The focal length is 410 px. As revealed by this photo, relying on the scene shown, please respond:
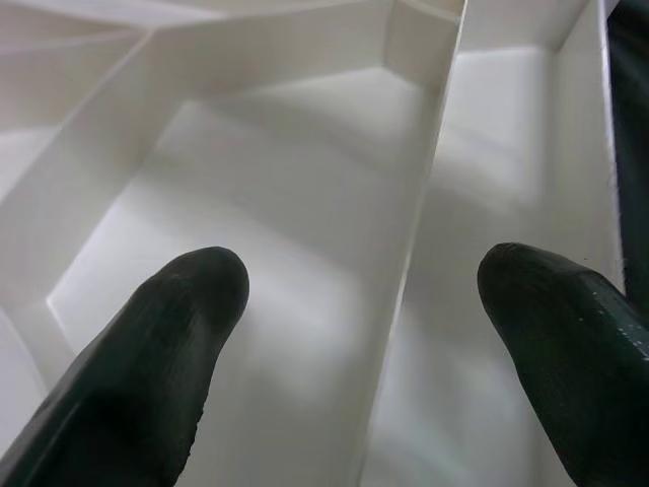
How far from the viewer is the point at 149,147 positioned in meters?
0.17

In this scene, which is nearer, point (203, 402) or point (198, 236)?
point (203, 402)

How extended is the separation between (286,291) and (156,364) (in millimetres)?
71

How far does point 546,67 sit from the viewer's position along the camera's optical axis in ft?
0.66

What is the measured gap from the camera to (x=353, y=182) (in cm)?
15.7

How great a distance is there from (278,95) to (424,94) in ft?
0.22

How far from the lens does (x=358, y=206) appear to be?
0.15 meters

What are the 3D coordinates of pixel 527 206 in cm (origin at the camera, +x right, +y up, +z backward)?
(7.4, 1.3, -15.2)

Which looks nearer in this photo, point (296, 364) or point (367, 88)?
point (296, 364)

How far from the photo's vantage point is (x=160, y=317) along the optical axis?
2.54 inches

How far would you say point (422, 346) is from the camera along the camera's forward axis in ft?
0.39

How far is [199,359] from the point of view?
72mm

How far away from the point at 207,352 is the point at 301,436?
0.04m

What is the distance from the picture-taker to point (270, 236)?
0.14 m

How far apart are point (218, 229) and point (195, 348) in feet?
0.27

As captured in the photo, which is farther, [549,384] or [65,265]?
[65,265]

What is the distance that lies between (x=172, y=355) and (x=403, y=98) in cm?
15.8

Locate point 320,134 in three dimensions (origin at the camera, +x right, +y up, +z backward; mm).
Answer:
(-4, 45, -175)

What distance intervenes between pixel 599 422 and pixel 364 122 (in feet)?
0.47

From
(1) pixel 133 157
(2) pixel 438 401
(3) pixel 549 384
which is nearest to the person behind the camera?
(3) pixel 549 384

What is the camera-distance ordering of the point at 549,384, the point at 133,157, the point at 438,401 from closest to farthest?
the point at 549,384, the point at 438,401, the point at 133,157

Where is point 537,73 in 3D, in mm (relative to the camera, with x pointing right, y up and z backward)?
(102, 82, -200)

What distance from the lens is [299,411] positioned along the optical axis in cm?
10.6
